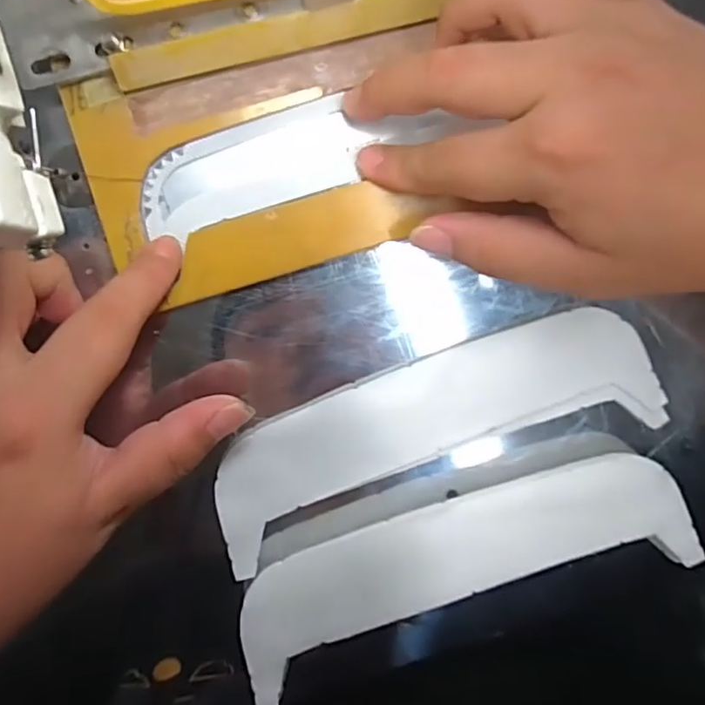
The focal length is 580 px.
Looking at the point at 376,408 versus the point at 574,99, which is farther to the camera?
the point at 376,408

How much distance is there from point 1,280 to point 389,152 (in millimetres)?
148

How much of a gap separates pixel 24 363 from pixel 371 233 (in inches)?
5.46

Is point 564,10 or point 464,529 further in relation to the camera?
point 464,529

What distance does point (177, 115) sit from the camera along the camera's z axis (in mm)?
221

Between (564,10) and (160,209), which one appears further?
(160,209)

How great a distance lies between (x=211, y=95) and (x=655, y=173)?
16.5 cm

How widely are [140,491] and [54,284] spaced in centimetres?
8.1

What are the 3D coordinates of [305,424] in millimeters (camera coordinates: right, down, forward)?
(-21, 28, 260)

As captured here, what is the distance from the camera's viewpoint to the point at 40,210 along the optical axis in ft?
0.439

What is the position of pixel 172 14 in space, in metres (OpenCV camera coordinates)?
(-0.070, -0.130, 0.199)

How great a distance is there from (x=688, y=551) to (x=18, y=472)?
10.55 inches

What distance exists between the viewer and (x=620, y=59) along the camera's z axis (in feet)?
0.541

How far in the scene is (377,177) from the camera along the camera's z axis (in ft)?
0.750

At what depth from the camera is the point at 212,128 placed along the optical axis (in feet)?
0.739

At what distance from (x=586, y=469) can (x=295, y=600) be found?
0.438 ft

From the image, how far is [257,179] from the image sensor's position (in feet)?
0.773

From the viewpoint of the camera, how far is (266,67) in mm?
220

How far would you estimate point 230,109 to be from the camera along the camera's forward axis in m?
0.224

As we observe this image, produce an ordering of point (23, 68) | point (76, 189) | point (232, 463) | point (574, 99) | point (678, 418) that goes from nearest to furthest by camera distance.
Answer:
point (574, 99)
point (23, 68)
point (76, 189)
point (232, 463)
point (678, 418)

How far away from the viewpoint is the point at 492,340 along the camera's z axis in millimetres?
265

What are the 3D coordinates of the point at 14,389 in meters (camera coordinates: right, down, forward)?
(-0.108, 0.010, 0.184)

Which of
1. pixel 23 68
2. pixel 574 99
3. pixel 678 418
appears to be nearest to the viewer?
pixel 574 99
